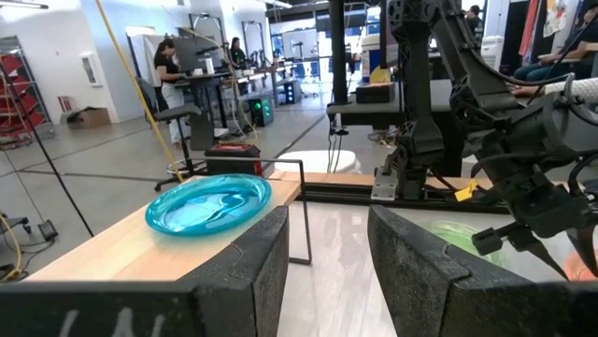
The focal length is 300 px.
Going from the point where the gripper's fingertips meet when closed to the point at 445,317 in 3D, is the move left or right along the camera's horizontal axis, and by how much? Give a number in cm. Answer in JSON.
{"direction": "right", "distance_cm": 1.8}

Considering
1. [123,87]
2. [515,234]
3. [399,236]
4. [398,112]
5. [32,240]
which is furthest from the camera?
[123,87]

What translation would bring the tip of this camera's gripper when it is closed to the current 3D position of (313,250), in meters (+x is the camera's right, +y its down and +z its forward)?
(0.011, 0.119, 0.421)

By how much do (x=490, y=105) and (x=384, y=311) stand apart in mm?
305

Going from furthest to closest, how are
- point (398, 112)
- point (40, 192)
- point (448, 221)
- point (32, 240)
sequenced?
point (40, 192) → point (32, 240) → point (398, 112) → point (448, 221)

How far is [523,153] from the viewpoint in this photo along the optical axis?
13.84 inches

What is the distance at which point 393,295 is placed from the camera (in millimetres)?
82

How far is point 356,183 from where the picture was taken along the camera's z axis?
2.425 feet

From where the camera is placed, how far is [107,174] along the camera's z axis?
324.1 cm

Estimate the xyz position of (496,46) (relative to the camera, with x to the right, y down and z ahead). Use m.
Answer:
(1.800, -1.150, 2.758)

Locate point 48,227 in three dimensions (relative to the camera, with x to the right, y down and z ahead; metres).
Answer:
(-1.936, 0.432, 2.284)

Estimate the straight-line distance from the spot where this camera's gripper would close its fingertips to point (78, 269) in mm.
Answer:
309

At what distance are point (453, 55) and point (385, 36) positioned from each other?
415 mm

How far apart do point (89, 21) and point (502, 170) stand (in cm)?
601.4

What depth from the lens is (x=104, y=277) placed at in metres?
0.283

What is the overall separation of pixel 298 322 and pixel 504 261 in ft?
1.065

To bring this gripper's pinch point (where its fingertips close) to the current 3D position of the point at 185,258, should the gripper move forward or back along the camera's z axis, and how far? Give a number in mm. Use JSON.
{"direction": "forward", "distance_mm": 189}

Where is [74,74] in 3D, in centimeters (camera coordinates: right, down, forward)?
(-370.5, -157.7, 487.6)

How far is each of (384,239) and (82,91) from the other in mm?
6244

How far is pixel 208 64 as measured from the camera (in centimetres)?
369.4

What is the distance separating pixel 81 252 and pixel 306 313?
10.93 inches

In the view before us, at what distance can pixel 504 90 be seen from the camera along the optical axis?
0.413 meters

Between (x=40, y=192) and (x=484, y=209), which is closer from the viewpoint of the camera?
(x=484, y=209)

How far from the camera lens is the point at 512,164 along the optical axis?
0.372 metres

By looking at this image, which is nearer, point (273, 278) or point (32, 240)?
point (273, 278)

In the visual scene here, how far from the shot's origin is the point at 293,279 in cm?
46.7
